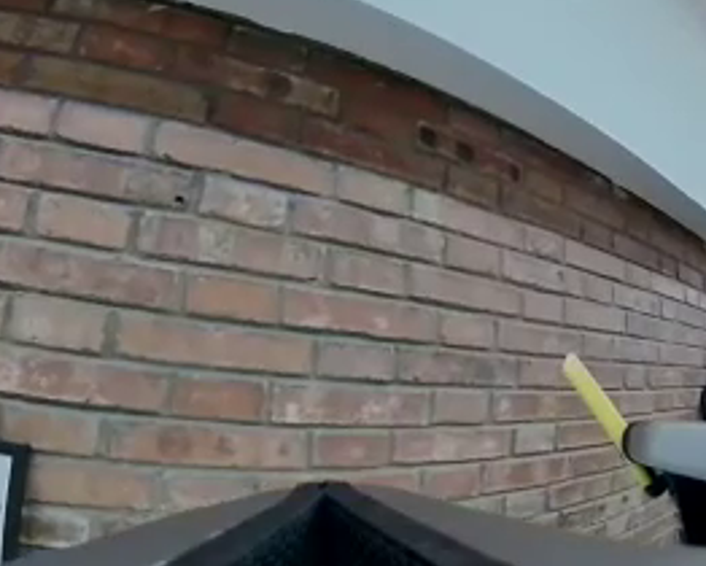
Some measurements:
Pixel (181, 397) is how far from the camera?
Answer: 42.4cm
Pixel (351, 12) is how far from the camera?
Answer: 42.8cm
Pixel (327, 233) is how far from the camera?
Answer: 52.2cm
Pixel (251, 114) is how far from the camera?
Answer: 48.8cm
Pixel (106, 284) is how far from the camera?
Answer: 39.8cm
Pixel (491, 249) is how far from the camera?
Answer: 65.0cm
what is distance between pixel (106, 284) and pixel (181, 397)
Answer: 15.3cm
